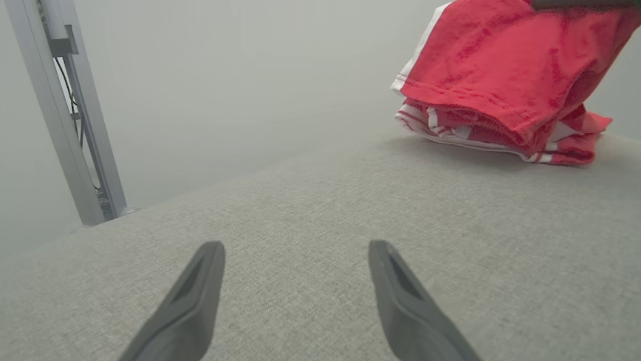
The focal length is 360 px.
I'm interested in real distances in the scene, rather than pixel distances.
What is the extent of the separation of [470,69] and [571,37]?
0.075 meters

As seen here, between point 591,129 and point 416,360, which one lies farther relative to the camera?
point 591,129

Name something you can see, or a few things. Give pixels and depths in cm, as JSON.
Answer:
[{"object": "garment", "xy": [509, 78], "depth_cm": 31.7}]

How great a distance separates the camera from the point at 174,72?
0.558 meters

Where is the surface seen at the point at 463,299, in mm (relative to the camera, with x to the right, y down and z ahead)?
(62, 52, 154)

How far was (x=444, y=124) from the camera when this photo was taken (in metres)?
0.379

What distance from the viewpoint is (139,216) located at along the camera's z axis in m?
0.254

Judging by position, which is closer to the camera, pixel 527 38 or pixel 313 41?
pixel 527 38

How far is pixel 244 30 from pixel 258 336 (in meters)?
0.580

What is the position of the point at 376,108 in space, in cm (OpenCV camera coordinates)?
(13.6, -17.0, 90.4)

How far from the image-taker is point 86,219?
1.689 ft

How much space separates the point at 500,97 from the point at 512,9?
2.99 inches

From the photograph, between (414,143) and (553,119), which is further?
(414,143)

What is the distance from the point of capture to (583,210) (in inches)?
9.28

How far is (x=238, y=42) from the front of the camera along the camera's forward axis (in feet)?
2.026

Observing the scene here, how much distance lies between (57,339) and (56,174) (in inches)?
16.77

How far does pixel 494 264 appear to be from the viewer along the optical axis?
7.03 inches

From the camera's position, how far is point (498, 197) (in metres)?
0.253
